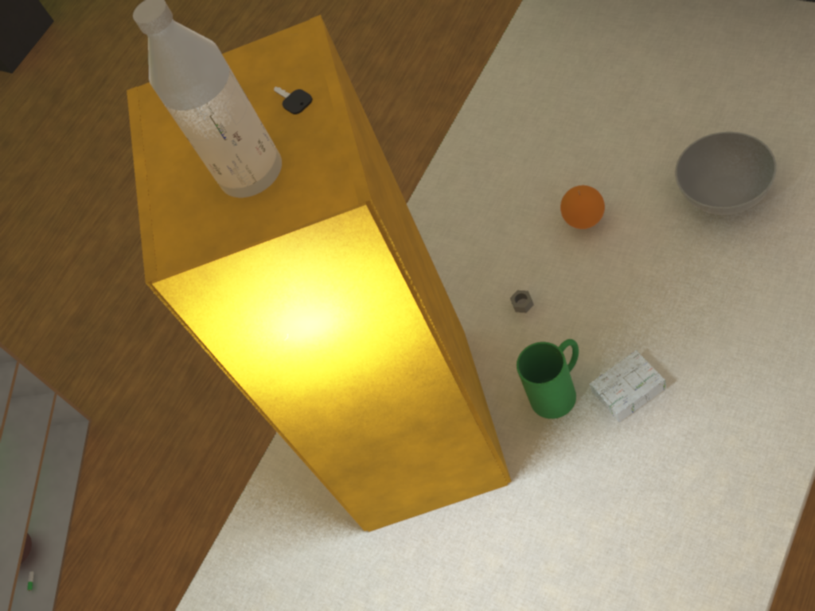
The real width of the box @ (628,386) is roughly 0.3 feet.
From the lens, the box @ (628,386) is about 5.1 feet away.
